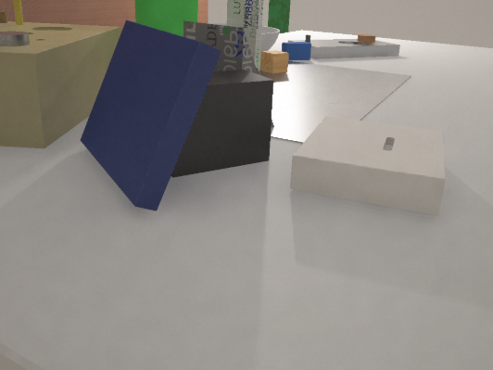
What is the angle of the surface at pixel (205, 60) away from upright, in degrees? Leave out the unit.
0
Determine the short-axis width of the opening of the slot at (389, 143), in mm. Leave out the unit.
6
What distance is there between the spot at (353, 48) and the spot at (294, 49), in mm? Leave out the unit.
124
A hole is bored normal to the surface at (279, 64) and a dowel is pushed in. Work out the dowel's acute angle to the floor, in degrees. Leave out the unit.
0
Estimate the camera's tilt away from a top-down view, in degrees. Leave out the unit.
67
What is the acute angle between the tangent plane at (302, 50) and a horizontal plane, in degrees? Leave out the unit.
90
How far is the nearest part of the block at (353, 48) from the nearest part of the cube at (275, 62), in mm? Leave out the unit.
145
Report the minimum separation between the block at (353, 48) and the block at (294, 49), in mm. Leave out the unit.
13
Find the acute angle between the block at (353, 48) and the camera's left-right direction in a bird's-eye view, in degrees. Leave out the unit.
26
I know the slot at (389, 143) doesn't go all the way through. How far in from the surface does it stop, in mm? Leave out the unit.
6
